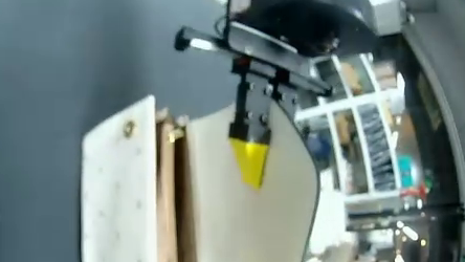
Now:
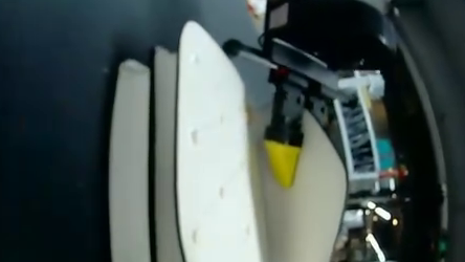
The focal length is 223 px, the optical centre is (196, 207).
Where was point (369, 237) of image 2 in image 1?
[397, 258]
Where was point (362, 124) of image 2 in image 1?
[383, 140]
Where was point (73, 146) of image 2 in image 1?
[55, 184]
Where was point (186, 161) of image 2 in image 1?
[94, 193]
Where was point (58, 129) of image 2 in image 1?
[48, 176]
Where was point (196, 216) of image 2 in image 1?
[97, 218]
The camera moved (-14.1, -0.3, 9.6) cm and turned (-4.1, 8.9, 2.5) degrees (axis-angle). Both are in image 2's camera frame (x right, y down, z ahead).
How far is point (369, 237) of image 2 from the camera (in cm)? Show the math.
In image 1: (397, 258)
Lens distortion: too large to triangulate
Estimated depth ≈ 349.4 cm
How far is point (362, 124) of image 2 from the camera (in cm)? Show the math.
In image 1: (383, 140)
Lens distortion: too large to triangulate
Estimated depth ≈ 195.9 cm
